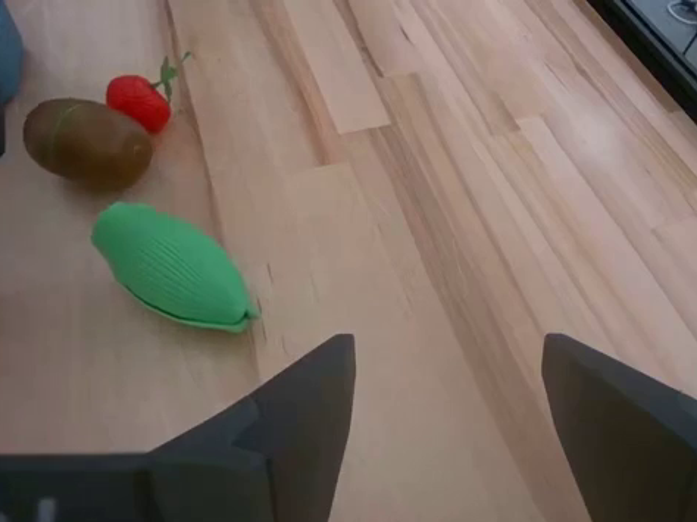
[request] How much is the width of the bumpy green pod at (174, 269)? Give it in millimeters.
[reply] The bumpy green pod at (174, 269): about 45 mm.
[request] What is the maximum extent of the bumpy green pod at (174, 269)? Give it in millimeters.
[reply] That's around 93 mm.
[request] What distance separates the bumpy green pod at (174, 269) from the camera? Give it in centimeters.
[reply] Estimated at 24 cm.
